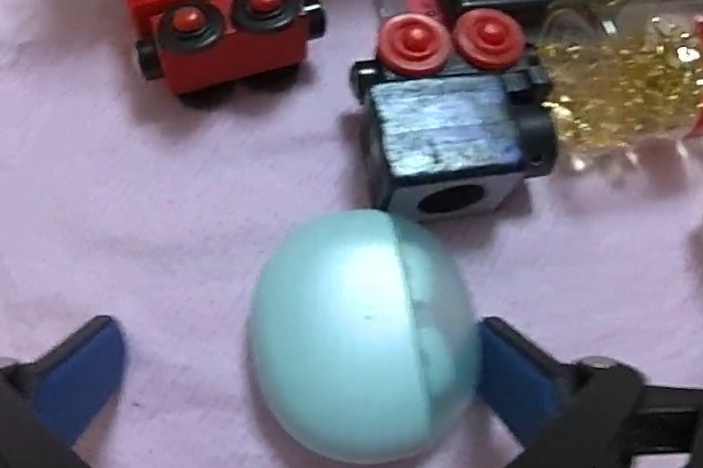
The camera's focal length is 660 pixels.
> The pale blue egg-shaped case at (364, 336) is the target. Which way does the red toy train have to move in the image to reach it, right or left? Answer in JSON.
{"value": "right"}
> Which vertical direction in the image is the red toy train from the pale blue egg-shaped case at (364, 336)? Answer up or down. Answer in JSON.
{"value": "up"}
> Would you say the pale blue egg-shaped case at (364, 336) is narrower than 0.02 m? Answer in JSON.
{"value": false}
